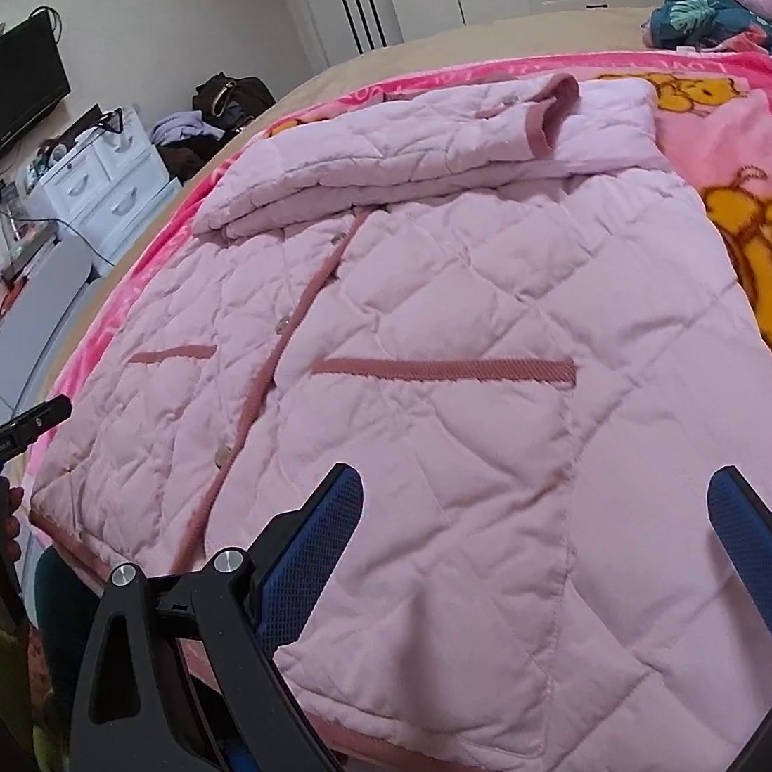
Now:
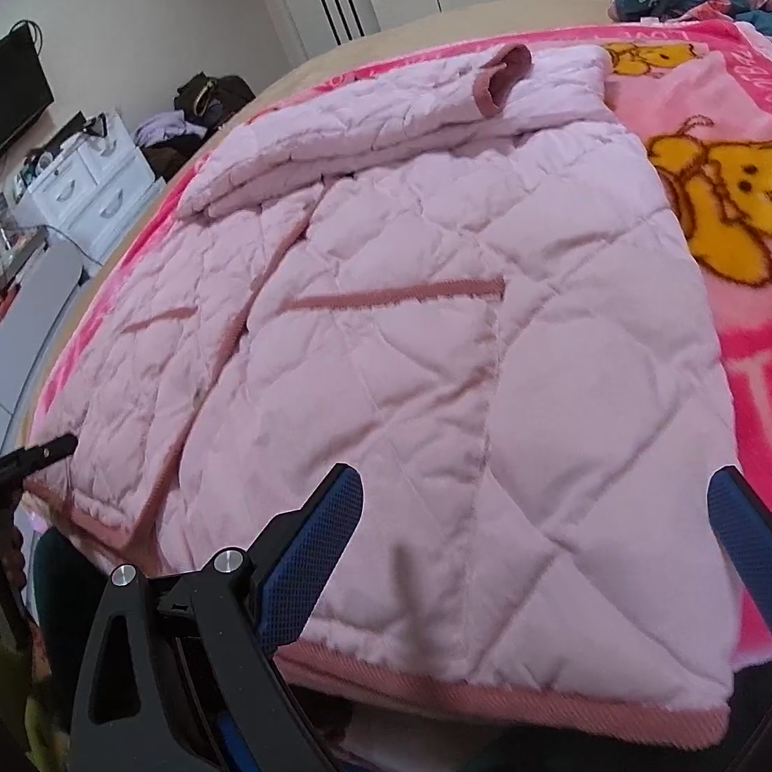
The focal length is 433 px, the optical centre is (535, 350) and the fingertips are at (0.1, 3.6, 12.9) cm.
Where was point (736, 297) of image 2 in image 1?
out of view
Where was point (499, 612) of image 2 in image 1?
[584, 724]
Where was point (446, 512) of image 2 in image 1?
[529, 630]
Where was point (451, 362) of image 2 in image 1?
[526, 464]
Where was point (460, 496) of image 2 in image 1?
[543, 613]
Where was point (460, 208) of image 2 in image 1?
[517, 267]
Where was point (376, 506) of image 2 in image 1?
[454, 625]
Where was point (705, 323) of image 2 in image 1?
out of view
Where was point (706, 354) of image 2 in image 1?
out of view
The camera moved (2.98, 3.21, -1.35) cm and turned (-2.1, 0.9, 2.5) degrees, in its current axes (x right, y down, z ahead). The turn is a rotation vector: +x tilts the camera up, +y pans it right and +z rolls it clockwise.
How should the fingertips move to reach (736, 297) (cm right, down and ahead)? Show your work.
In image 1: out of view, so can't triangulate
Depth ≈ 20.8 cm
Right of the camera ≈ 10.6 cm
Down from the camera ≈ -2.8 cm
From the fingertips = (right, down, depth) − fingertips = (10.6, -2.8, 20.8) − (0.1, 3.6, 12.9) = (10.5, -6.4, 7.9) cm
If I closed now, would that point be between the fingertips? no
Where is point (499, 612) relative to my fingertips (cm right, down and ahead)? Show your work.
In image 1: (584, 724)
Lens distortion: too large to triangulate
Depth ≈ 11.2 cm
Right of the camera ≈ -1.1 cm
Down from the camera ≈ 7.9 cm
From the fingertips = (right, down, depth) − fingertips = (-1.1, 7.9, 11.2) − (0.1, 3.6, 12.9) = (-1.2, 4.3, -1.7) cm
If I closed now, would that point be between the fingertips? no
